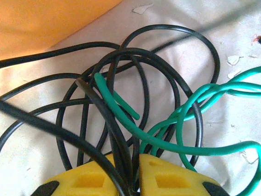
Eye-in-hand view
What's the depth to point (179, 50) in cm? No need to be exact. 12 cm from the camera.
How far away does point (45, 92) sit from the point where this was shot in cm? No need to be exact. Looks like 11 cm.
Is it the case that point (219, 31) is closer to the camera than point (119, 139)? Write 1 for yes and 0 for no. 0
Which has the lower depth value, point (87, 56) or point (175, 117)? It's point (175, 117).
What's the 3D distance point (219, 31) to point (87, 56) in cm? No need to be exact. The distance is about 9 cm.
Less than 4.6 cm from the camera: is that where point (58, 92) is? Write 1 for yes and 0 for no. 0
